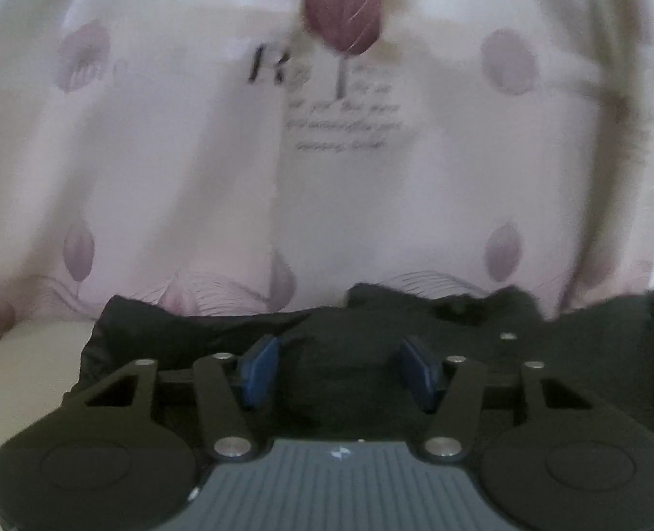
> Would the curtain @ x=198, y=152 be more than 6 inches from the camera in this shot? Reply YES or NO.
YES
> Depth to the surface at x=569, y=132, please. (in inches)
13.4 inches
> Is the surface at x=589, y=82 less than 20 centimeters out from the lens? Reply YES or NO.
NO
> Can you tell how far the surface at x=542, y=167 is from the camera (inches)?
14.1 inches
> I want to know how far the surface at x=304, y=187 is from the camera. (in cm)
31.6 centimeters
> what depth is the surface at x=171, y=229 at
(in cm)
36.8 centimeters
